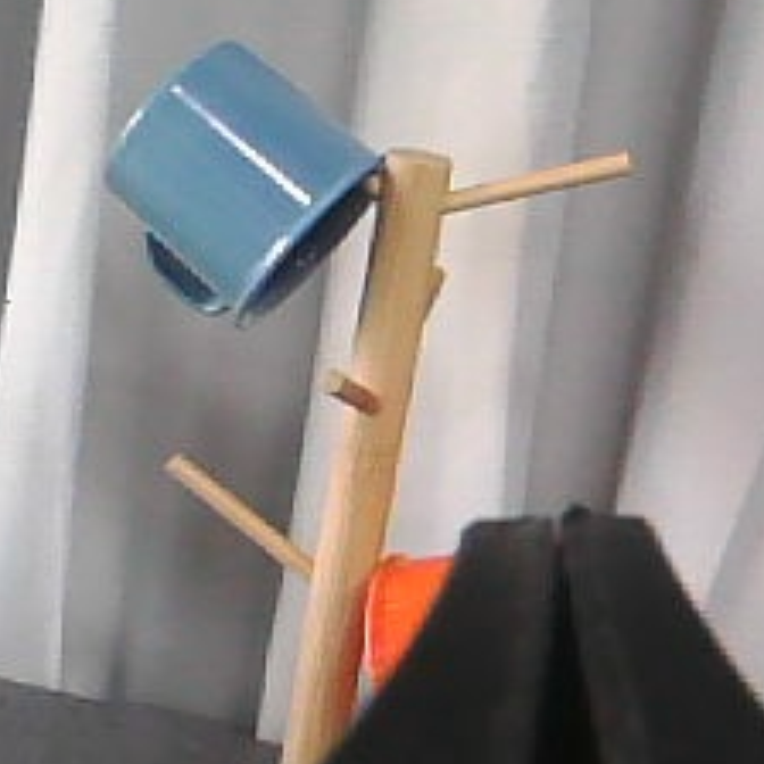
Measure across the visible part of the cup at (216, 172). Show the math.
Physical span ≈ 7.6 cm
Edge pixels: (139, 109), (320, 259)
Span in pixels = √((320 − 139)² + (259 − 109)²) = 235 px
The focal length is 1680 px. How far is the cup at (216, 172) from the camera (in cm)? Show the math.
Distance from the camera = focal length × physical span / span in pixels = 1680 × 7.6 / 235 = 54.3 cm
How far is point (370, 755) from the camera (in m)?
0.081
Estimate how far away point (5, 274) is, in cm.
72.4
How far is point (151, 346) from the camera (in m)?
0.716
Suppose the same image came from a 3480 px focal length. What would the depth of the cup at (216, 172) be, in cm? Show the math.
Distance from the camera = focal length × physical span / span in pixels = 3480 × 7.6 / 235 = 112.5 cm
